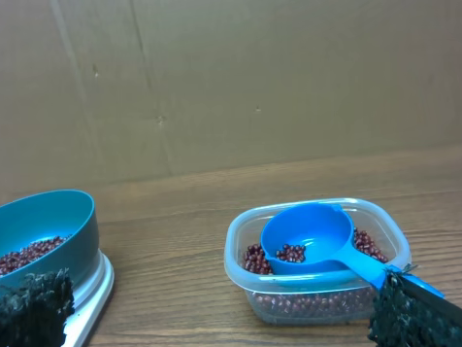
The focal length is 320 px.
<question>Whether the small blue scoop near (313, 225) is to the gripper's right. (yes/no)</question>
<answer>Yes</answer>
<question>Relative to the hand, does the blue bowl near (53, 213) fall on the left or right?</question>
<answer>left</answer>
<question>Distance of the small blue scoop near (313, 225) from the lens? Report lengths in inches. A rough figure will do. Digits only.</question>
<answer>13</answer>
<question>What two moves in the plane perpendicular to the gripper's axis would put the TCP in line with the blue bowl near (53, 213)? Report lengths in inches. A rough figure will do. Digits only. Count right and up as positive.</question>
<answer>[-9, -6]</answer>
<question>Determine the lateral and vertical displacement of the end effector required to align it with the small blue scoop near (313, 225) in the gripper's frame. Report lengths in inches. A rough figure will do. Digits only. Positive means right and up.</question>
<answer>[4, -5]</answer>
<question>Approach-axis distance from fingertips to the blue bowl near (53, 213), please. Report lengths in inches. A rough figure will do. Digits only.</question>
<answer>11</answer>
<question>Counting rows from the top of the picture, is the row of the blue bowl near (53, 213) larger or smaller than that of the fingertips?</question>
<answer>Smaller</answer>
